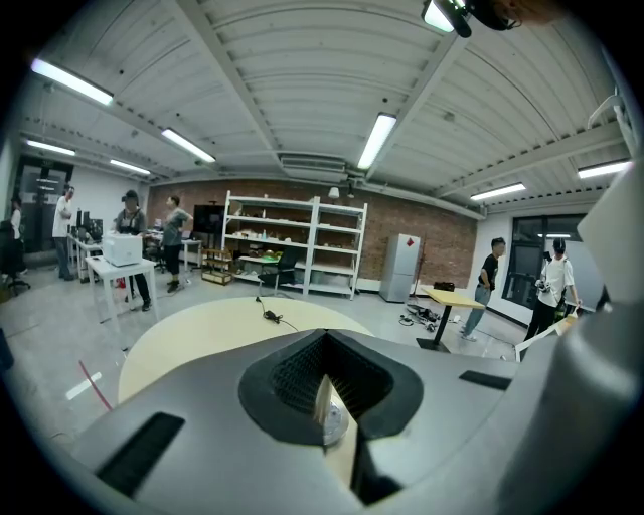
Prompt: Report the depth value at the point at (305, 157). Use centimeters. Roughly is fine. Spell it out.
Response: Two hundred fifty-five centimetres.

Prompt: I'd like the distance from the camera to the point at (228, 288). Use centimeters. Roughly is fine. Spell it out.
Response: Two hundred sixty-three centimetres.

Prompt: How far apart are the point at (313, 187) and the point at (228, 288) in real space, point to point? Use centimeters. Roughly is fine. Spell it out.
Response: Two hundred eighty-three centimetres.

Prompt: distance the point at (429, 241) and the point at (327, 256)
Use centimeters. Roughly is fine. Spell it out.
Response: Two hundred sixty-six centimetres.

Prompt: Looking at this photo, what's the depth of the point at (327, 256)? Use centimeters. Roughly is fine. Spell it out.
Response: Three hundred forty-eight centimetres.

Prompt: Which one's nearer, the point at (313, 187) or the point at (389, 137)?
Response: The point at (389, 137).

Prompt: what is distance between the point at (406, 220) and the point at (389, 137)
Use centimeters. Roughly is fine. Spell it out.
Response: Two hundred twenty-four centimetres.

